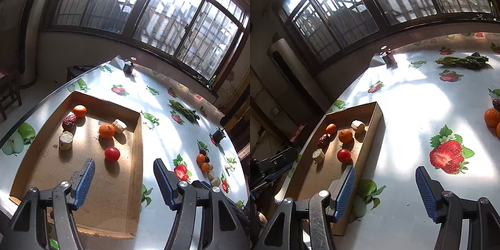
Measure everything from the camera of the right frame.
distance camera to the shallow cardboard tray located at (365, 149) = 246 mm.
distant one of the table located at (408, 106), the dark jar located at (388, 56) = The dark jar.
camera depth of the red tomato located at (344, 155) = 254 mm.
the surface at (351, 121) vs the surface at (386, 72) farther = The surface at (386, 72).
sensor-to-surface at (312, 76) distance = 1817 mm.
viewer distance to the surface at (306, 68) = 1732 mm.
